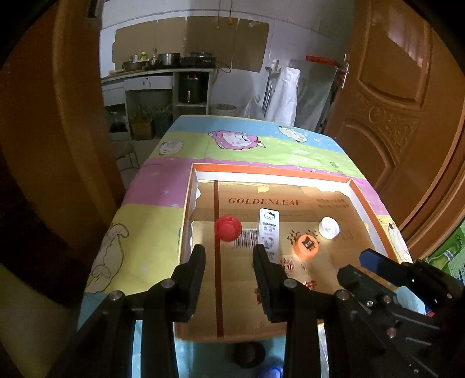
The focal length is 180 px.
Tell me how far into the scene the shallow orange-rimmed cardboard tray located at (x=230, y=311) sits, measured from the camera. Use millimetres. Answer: Maybe 151 mm.
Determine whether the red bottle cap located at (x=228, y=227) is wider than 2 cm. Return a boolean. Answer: true
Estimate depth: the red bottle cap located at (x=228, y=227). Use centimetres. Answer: Maybe 20.1 cm.
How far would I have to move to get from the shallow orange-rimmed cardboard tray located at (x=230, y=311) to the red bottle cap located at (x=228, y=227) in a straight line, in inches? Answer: Roughly 3.6 in in a straight line.
